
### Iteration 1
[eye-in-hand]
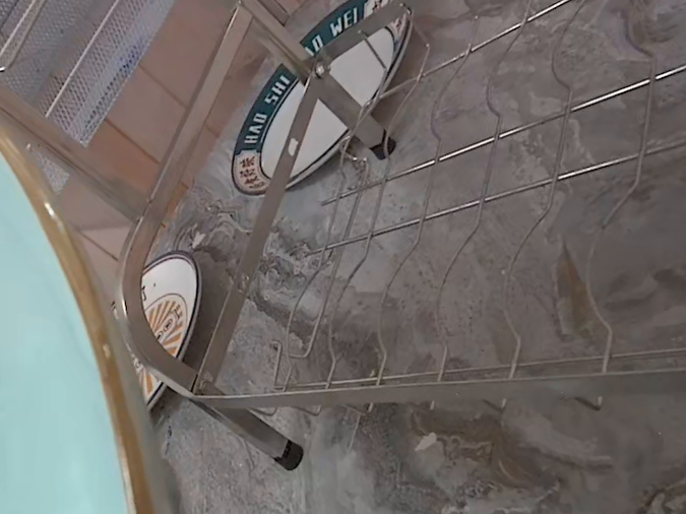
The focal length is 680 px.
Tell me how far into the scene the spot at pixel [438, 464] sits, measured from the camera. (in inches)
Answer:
13.9 inches.
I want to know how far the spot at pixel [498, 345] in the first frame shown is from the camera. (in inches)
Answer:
14.6 inches.

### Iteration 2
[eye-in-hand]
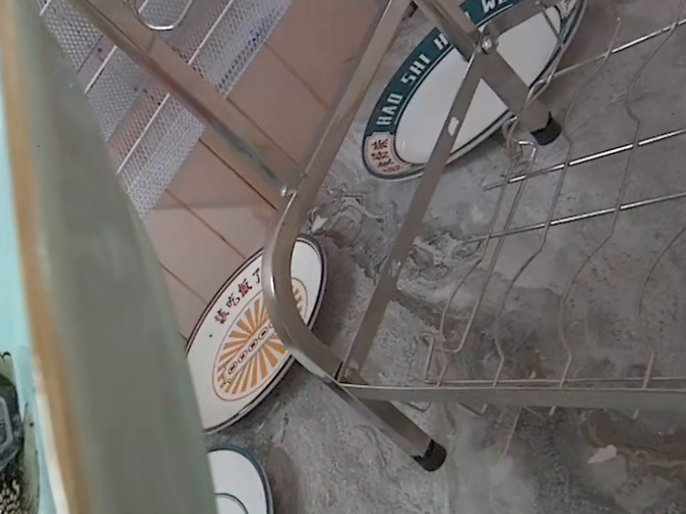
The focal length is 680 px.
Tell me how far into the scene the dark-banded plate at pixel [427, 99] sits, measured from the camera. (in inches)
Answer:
26.4 inches.
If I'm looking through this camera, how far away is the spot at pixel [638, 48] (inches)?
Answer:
20.1 inches.
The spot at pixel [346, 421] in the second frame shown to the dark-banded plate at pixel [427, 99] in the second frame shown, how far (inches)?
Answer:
12.1 inches.
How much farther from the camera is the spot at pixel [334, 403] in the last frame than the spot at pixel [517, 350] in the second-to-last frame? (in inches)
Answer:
6.1 inches.
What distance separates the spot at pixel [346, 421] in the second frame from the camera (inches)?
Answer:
19.3 inches.
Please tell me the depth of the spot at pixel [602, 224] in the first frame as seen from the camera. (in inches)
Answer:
14.7 inches.
